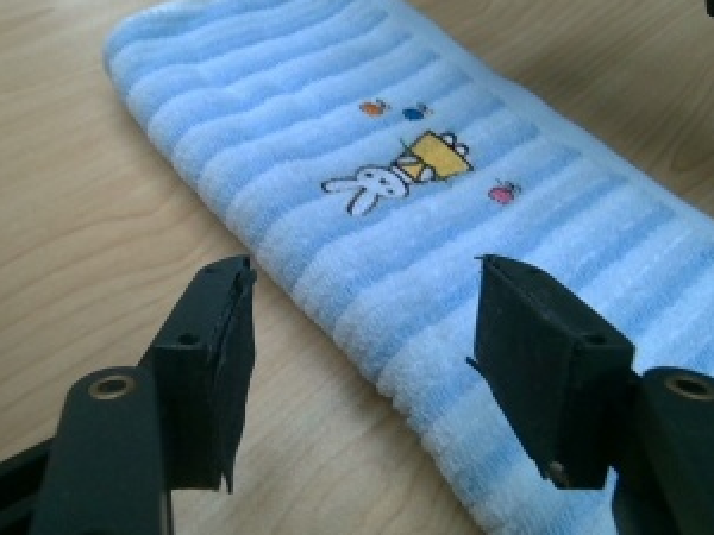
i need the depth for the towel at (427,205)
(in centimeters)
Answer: 17.3
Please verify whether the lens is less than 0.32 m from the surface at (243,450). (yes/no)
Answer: yes
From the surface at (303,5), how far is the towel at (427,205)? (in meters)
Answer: 0.126
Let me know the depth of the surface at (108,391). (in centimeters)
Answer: 6.4
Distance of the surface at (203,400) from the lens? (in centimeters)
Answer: 7.1
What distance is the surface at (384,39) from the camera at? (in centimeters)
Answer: 22.6
